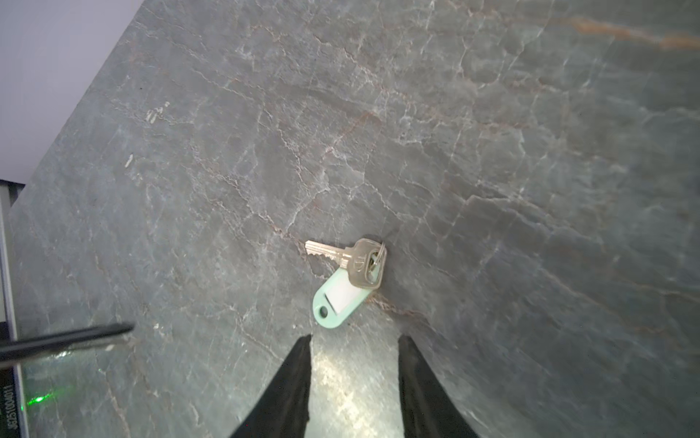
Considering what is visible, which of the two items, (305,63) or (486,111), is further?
(305,63)

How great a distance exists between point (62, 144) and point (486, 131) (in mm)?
489

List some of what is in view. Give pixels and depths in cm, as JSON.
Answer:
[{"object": "silver key", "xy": [342, 256], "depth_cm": 14.2}, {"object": "stone table", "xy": [492, 151], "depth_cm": 12.5}, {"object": "pale tag", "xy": [338, 300], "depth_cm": 14.0}]

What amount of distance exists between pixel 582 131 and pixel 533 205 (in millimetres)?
38

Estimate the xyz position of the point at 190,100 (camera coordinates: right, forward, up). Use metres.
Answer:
(-0.153, 0.230, 0.096)

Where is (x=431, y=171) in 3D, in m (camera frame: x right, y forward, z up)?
(0.042, 0.135, 0.020)

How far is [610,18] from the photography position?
0.116 m

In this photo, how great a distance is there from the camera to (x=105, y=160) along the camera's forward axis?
0.884 ft

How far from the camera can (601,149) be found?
10.9cm

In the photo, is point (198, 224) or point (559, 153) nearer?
point (559, 153)

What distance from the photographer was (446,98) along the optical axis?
139 millimetres

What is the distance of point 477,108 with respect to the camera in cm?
13.2

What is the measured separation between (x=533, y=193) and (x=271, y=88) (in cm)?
18.7

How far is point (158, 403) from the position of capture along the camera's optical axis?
18.0cm

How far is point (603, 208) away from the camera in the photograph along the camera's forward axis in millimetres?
105

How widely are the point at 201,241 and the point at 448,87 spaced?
0.661ft

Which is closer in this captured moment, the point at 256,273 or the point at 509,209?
the point at 509,209

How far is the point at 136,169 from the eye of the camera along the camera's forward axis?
0.800ft
